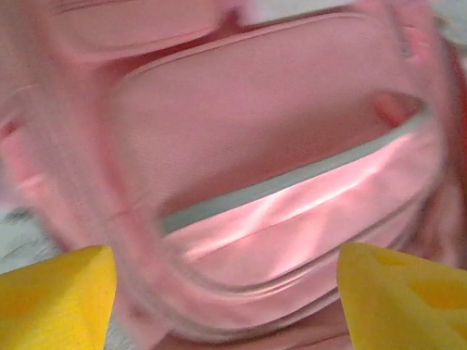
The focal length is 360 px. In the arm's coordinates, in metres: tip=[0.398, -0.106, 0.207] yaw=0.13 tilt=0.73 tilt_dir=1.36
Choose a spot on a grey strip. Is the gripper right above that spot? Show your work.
Grey strip: pixel (230, 201)
Going straight down, the gripper lands at: (171, 236)
Offset right in the picture ≈ 0.029 m
Offset up in the picture ≈ 0.017 m
Picture right, in the arm's axes = (cos(yaw), sin(yaw)) = (cos(0.13), sin(0.13)) = (0.992, 0.130)
Picture up, in the arm's axes = (-sin(yaw), cos(yaw)) = (-0.130, 0.992)
Move = offset right · picture right + offset up · picture up = 0.029 · (0.992, 0.130) + 0.017 · (-0.130, 0.992) = (0.027, 0.021) m
Goal = tip + move = (0.398, -0.106) + (0.027, 0.021) = (0.425, -0.085) m
Distance to move = √(0.027² + 0.021²) = 0.034 m
Lined up (within 0.02 m)? 0.034 ≥ 0.02, so no
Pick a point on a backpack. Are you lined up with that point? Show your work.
Backpack: pixel (221, 93)
Going straight down, the gripper lands at: (171, 236)
Offset right in the picture ≈ 0.032 m
Offset up in the picture ≈ 0.084 m
Picture right, in the arm's axes = (cos(yaw), sin(yaw)) = (cos(0.13), sin(0.13)) = (0.992, 0.130)
Picture up, in the arm's axes = (-sin(yaw), cos(yaw)) = (-0.130, 0.992)
Move = offset right · picture right + offset up · picture up = 0.032 · (0.992, 0.130) + 0.084 · (-0.130, 0.992) = (0.021, 0.087) m
Goal = tip + move = (0.398, -0.106) + (0.021, 0.087) = (0.419, -0.019) m
Distance to move = √(0.021² + 0.087²) = 0.089 m
Lined up (within 0.02 m)? 0.089 ≥ 0.02, so no
